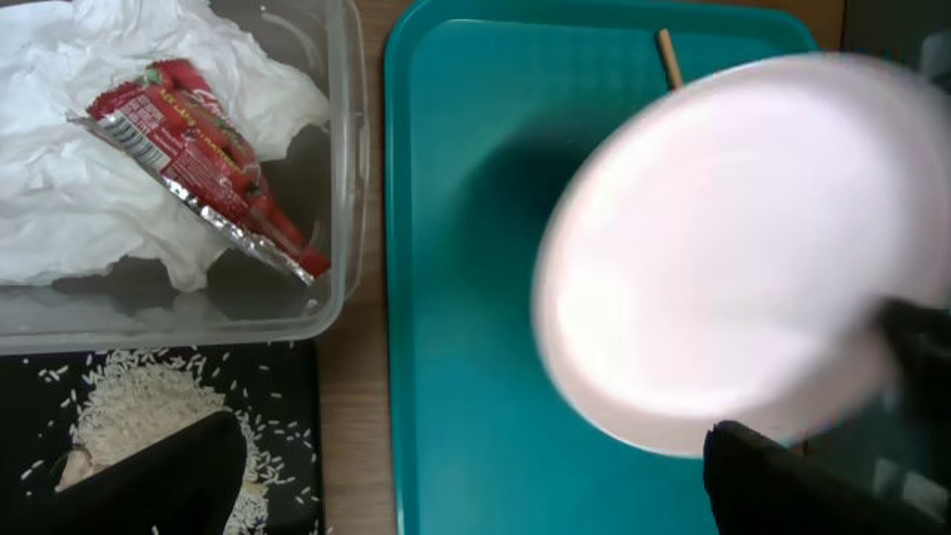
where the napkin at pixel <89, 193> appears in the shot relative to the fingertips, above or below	above
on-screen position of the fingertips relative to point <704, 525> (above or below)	above
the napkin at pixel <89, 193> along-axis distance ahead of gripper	172 millimetres
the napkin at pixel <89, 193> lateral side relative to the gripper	left
